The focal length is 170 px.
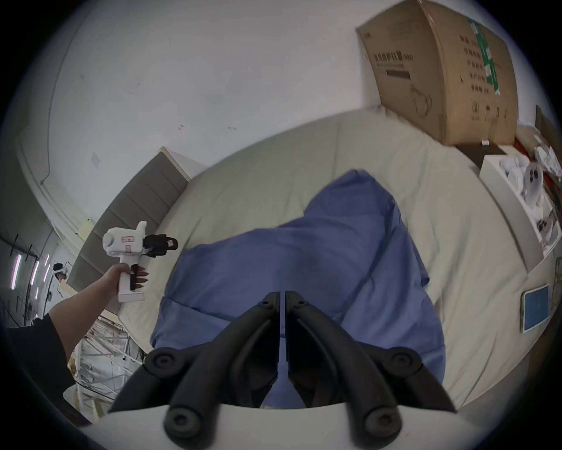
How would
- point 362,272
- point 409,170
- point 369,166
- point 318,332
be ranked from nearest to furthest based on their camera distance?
point 318,332
point 362,272
point 409,170
point 369,166

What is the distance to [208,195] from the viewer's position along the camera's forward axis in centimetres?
75.4

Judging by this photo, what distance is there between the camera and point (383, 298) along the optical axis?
0.197 m

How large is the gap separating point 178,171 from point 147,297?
1.025m

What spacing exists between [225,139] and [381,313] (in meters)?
1.200

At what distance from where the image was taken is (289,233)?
35.4 centimetres

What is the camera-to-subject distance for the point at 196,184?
1.031 m

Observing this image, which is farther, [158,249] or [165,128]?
[165,128]

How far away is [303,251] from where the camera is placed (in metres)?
0.313

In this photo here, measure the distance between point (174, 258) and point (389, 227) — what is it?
26.30 inches

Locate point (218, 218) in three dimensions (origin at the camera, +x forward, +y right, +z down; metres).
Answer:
(0.556, -0.218, -0.022)

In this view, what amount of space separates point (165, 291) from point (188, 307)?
0.560 ft

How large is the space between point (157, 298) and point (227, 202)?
0.446m

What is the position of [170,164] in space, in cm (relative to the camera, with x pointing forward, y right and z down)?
(106.9, -87.3, -47.7)

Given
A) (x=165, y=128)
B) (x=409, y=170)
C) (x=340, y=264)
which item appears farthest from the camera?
(x=165, y=128)

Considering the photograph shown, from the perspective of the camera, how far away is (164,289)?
0.453 meters

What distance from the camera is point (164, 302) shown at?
0.395m

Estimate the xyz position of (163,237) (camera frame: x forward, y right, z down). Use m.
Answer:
(0.428, -0.360, 0.036)

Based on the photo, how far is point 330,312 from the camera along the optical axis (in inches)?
8.80

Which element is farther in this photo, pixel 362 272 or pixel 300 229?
pixel 300 229

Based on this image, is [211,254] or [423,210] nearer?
[423,210]

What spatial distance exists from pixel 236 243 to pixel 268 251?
0.333 ft

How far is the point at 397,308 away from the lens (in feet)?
0.576
